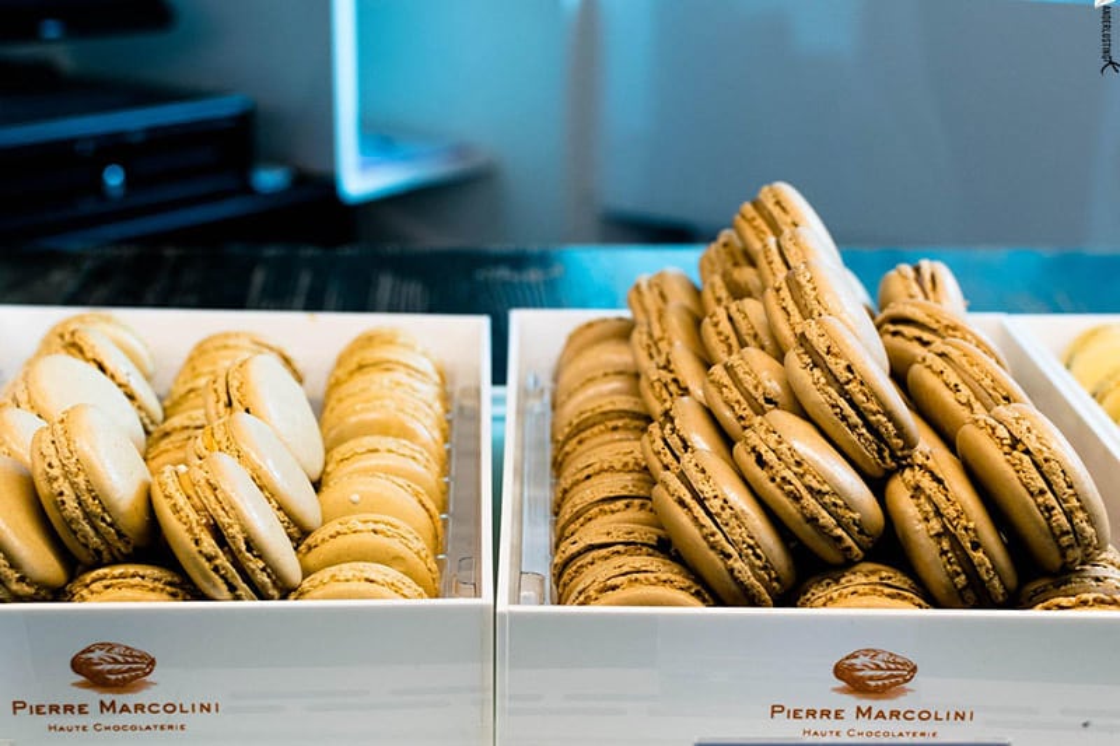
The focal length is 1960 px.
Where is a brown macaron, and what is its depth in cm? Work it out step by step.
Position in the image: (1036, 484)
Edges: (984, 414), (1091, 559)
Size in the image = sqrt((1091 - 984)**2 + (559 - 414)**2) = 180 px
Real size ~ 4.3 cm
Distance from the camera = focal length * real size / size in the image = 1960 * 4.3 / 180 = 46.8 cm
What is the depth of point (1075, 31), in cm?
54.6
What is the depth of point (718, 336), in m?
0.54
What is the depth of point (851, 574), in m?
0.48
